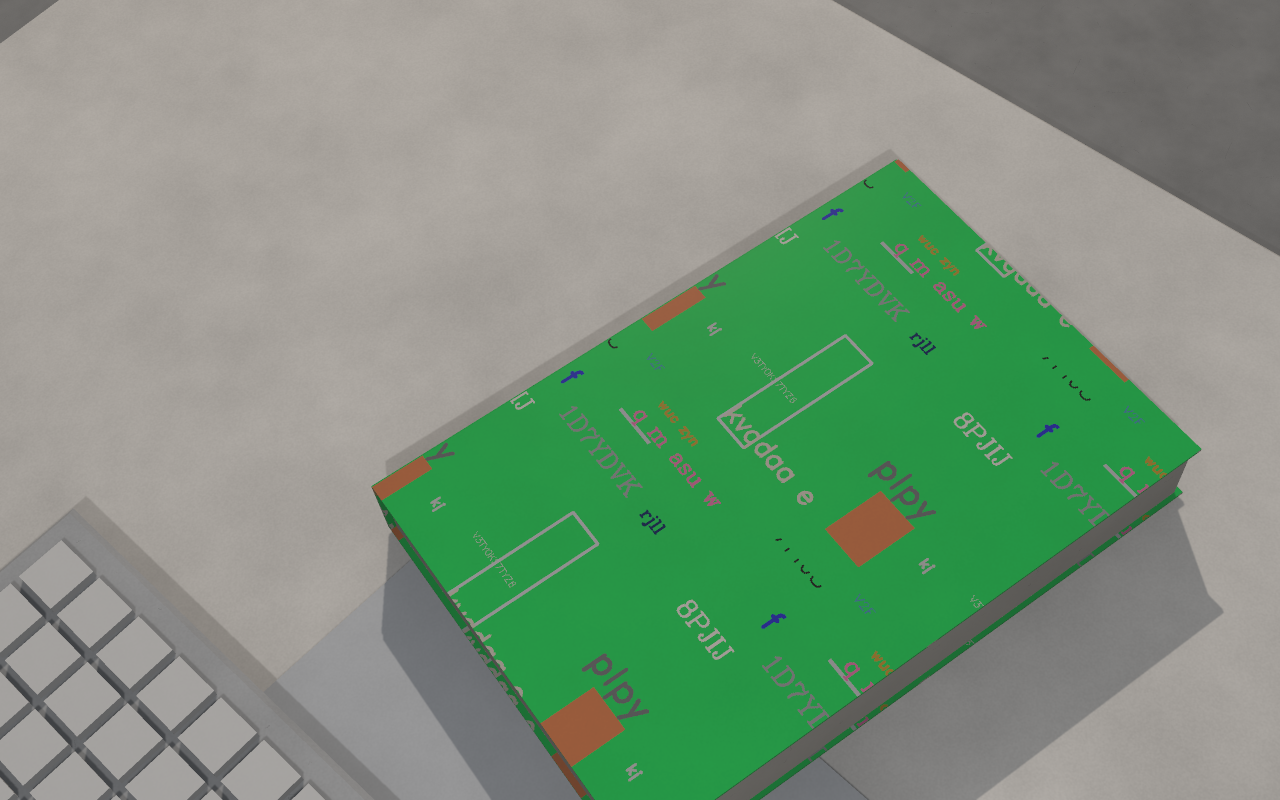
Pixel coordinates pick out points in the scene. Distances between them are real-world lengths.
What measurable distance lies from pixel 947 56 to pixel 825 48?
104.4cm

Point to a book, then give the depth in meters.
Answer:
(781, 499), 0.490 meters

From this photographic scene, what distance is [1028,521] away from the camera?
0.481 meters

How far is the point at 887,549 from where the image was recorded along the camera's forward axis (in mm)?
479

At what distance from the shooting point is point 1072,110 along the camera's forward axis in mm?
1571

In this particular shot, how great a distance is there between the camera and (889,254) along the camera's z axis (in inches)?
20.94

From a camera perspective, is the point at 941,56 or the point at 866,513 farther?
the point at 941,56

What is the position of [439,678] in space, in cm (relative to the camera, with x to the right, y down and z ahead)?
(-5.9, 8.2, 49.8)

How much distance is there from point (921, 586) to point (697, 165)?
0.189 metres

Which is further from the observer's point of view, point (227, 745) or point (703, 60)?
point (703, 60)

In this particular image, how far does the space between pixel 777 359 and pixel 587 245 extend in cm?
9.6

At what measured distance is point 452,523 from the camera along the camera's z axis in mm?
493

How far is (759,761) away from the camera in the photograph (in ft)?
1.476

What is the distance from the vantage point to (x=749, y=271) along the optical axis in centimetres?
53.2

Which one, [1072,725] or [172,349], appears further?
[172,349]

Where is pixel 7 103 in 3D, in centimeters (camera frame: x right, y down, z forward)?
(-23.5, -11.0, 63.0)

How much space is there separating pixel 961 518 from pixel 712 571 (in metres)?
0.073

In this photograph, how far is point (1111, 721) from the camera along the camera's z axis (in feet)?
1.570
